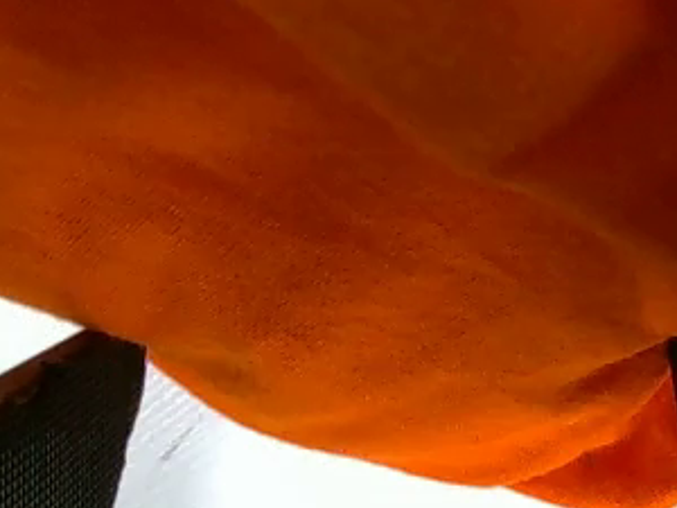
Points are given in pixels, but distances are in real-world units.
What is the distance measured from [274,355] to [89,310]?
0.03 meters

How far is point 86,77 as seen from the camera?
0.328 ft

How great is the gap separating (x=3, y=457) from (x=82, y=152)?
0.04 metres

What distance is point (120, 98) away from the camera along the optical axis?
0.333ft

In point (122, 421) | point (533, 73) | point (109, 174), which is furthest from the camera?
point (122, 421)

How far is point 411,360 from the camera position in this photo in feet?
0.40

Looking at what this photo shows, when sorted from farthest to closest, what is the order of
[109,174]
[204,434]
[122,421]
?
1. [204,434]
2. [122,421]
3. [109,174]

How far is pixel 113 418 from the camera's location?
0.461 feet

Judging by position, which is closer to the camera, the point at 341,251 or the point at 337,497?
the point at 341,251

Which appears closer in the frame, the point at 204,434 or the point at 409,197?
the point at 409,197

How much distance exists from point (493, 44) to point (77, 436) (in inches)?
3.14

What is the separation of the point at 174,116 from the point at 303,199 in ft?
0.06

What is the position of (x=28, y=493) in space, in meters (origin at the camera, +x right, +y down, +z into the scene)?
(-0.037, 0.029, 0.111)

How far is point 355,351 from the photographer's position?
0.12 metres

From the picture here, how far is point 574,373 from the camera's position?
0.12 meters

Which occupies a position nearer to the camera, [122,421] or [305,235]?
[305,235]

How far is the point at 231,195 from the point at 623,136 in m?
0.05

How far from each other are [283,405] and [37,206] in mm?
46

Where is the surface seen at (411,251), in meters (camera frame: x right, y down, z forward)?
(0.009, 0.000, 0.112)

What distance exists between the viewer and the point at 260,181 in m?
0.11

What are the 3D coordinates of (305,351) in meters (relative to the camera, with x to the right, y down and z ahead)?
(-0.004, 0.013, 0.121)

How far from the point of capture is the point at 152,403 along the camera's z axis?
10.37 inches

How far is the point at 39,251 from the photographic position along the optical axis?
0.382 feet
